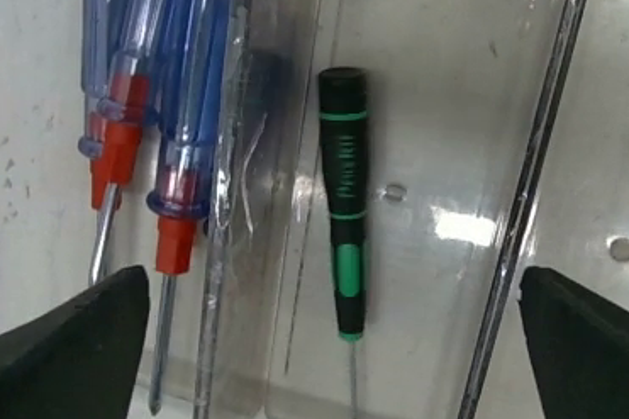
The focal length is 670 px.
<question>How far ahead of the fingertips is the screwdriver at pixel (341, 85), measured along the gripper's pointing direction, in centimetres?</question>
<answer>Roughly 8.3 cm.</answer>
